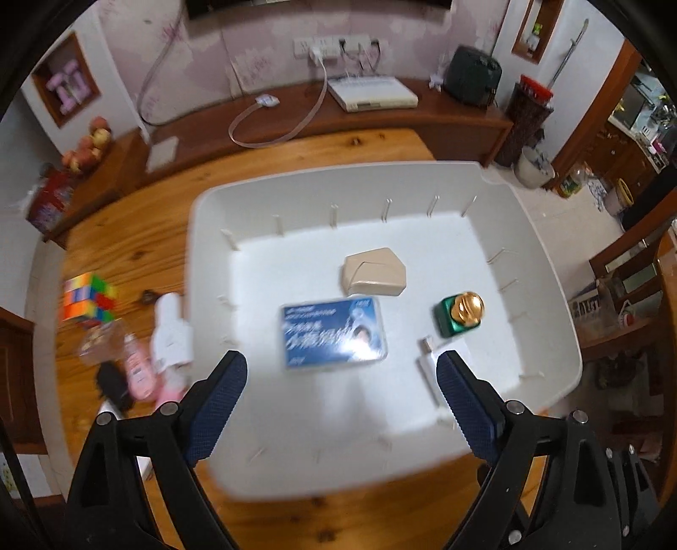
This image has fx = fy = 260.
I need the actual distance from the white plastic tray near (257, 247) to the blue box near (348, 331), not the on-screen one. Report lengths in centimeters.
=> around 13.9 centimetres
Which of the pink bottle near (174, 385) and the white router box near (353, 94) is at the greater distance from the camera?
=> the white router box
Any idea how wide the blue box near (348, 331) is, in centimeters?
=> around 5.1 centimetres
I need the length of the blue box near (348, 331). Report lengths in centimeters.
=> around 8.2 centimetres
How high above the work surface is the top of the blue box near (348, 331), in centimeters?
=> around 3.5 centimetres
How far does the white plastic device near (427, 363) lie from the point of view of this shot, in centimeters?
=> around 21.6 centimetres
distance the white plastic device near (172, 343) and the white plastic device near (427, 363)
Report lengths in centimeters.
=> around 24.3 centimetres
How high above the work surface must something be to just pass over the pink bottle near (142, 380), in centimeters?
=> around 1.8 centimetres
